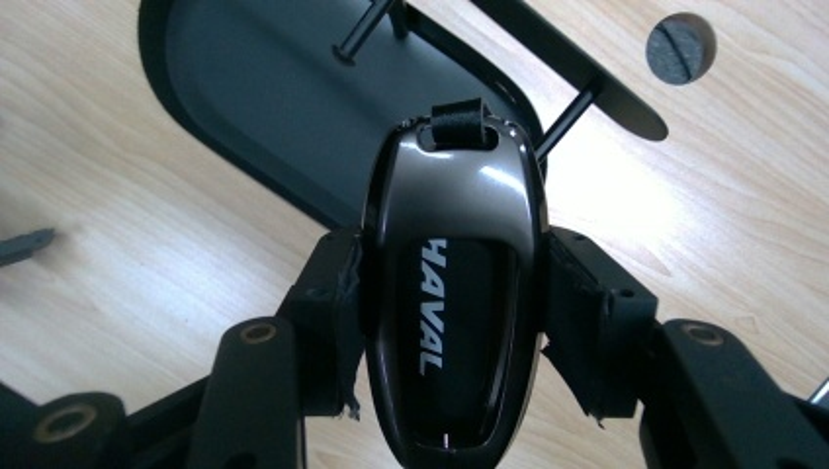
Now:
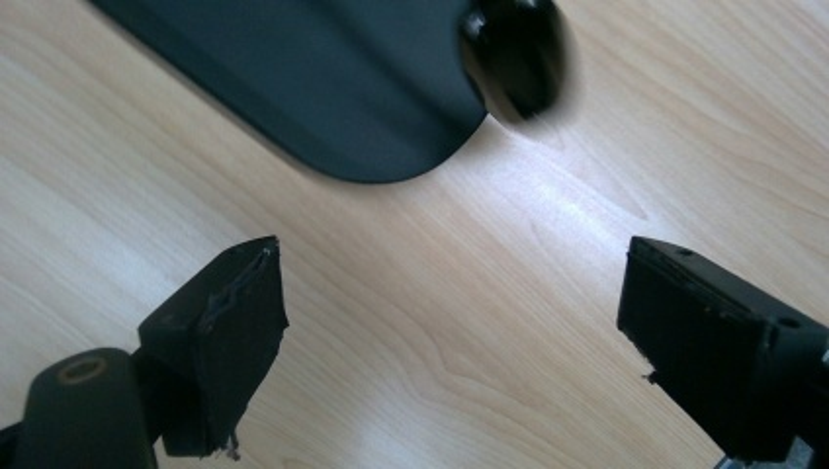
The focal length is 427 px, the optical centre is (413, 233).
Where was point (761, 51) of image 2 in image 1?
[767, 126]
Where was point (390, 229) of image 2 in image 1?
hidden
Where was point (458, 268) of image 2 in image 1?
hidden
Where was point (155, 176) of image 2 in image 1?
[255, 268]
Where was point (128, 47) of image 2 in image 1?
[225, 165]
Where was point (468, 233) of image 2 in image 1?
hidden
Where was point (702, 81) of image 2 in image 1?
[716, 155]
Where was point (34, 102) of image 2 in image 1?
[153, 215]
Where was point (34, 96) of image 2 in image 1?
[153, 211]
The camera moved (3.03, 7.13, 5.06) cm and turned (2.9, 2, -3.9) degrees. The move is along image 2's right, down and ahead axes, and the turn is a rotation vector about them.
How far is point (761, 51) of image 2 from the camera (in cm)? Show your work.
Match in image 1: (767, 126)
Lens distortion: small
Corrected for the turn = (767, 126) rotated by (-2.9, -2, 3.9) degrees = (745, 174)
Parallax in y = 174 − 51 = 123 px
Pixels from centre = 174 − 233 = -59 px
Depth = (focal length × move down − pixels from centre × move ahead) ÷ parallax = (427 × 7.13 − (-59) × 5.06) ÷ 123 = (3044.51 − (-298.54)) ÷ 123 = 3343.05 ÷ 123 = 27.2 cm
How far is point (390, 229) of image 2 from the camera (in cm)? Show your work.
Match in image 1: hidden, so can't triangulate
Depth ≈ 27.5 cm
